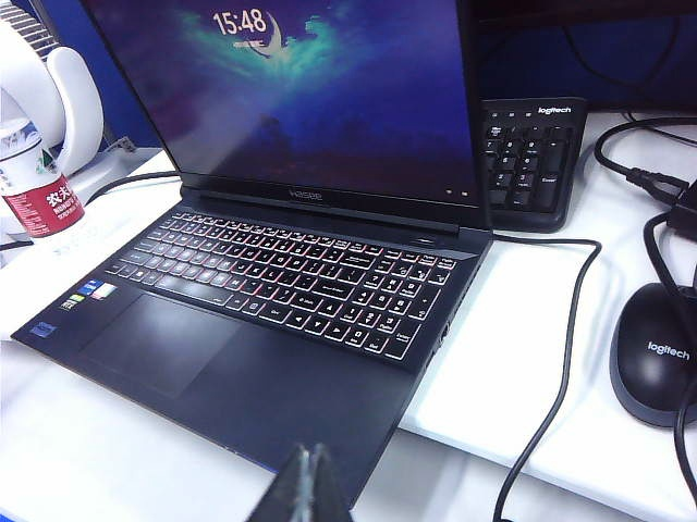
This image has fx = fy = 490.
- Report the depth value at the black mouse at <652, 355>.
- 0.271 m
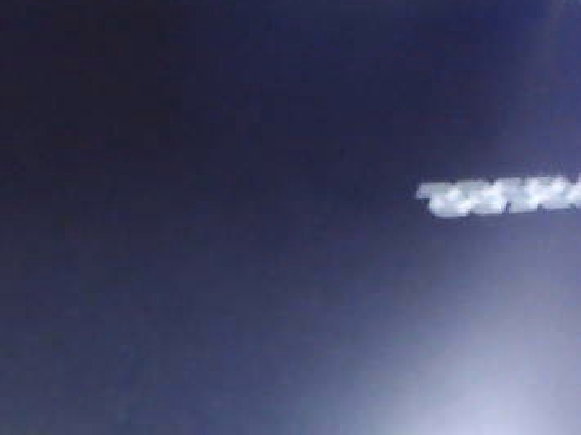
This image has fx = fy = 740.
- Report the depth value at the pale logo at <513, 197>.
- 0.259 m
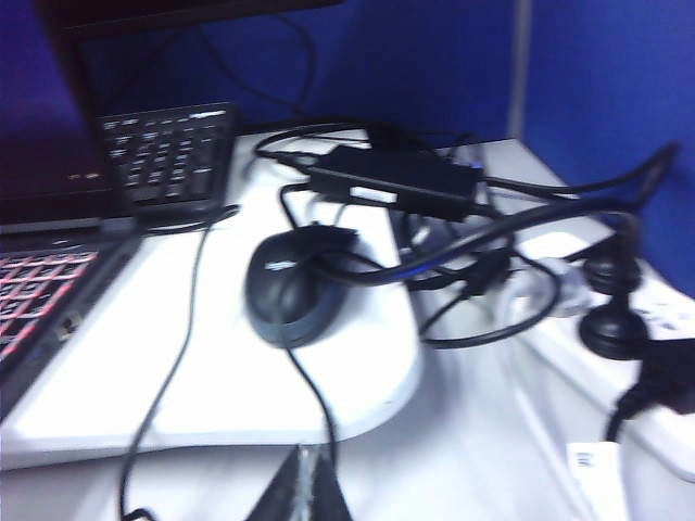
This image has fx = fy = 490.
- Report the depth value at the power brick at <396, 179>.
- 0.375 m
